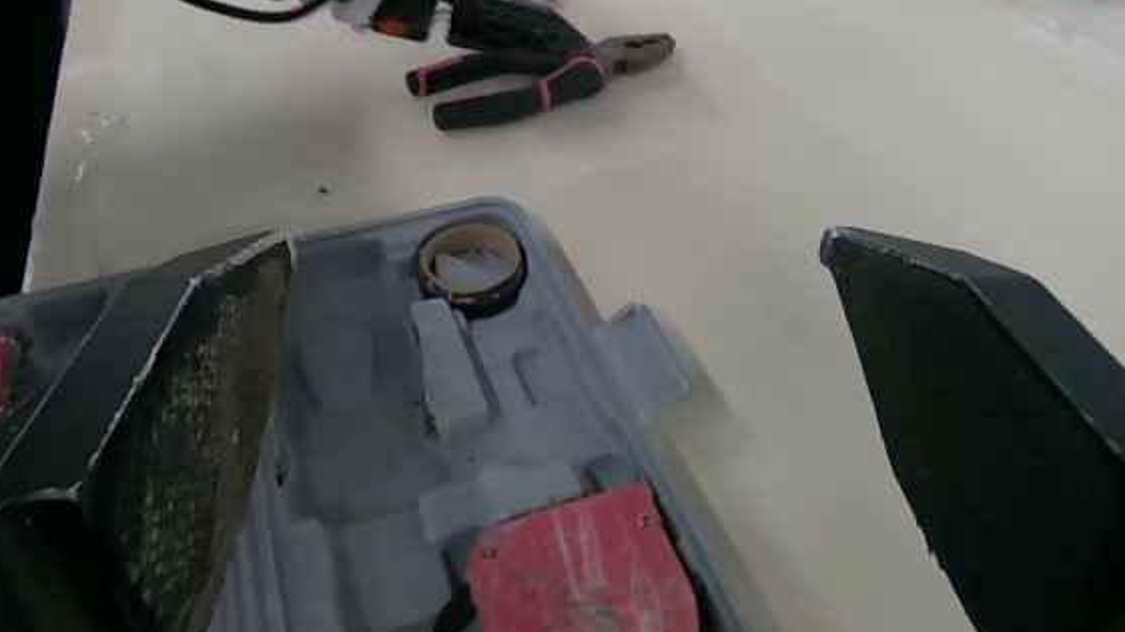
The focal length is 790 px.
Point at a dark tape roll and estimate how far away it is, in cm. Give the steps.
Pixel: (476, 237)
Edges: (421, 242), (520, 290)
Size in the image = √((520 − 421)² + (290 − 242)²) = 110 px
True size ≈ 4.5 cm
Distance = focal length × true size / size in the image = 790 × 4.5 / 110 = 32.3 cm
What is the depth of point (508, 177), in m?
0.375
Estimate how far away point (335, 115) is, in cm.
41.3
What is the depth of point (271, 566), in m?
0.220
